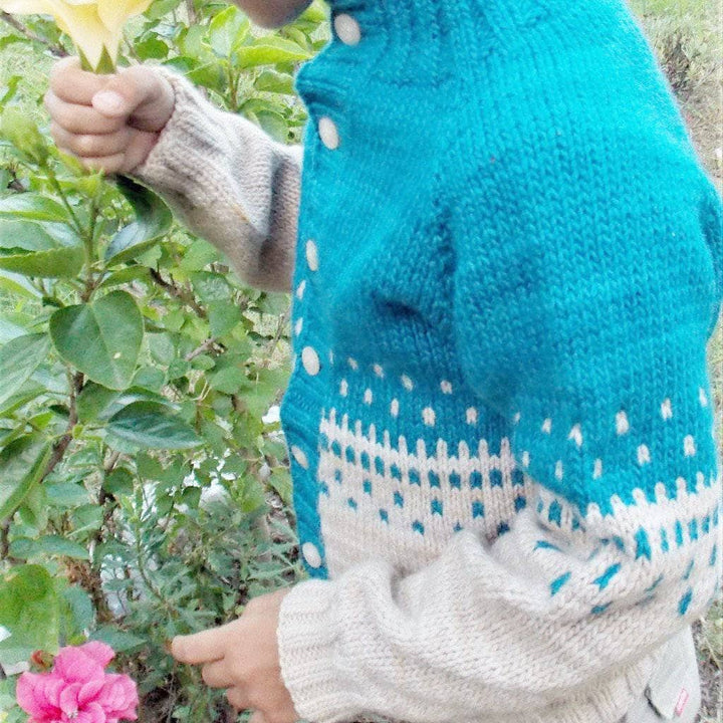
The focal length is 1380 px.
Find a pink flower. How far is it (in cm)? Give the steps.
Pixel: (78, 689)
Endpoints: (16, 692), (135, 687)
Apparent size = √((135 − 16)² + (692 − 687)²) = 119 px
Actual size ≈ 7.0 cm
Distance from the camera = focal length × actual size ÷ apparent size = 1380 × 7.0 ÷ 119 = 81.2 cm
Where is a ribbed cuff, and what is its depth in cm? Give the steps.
Pixel: (180, 139)
Endpoints: (166, 189), (193, 85)
Apparent size = √((193 − 166)² + (189 − 85)²) = 107 px
Actual size ≈ 6.5 cm
Distance from the camera = focal length × actual size ÷ apparent size = 1380 × 6.5 ÷ 107 = 83.8 cm
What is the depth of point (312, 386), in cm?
79.1
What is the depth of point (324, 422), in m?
0.781
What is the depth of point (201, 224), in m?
0.895
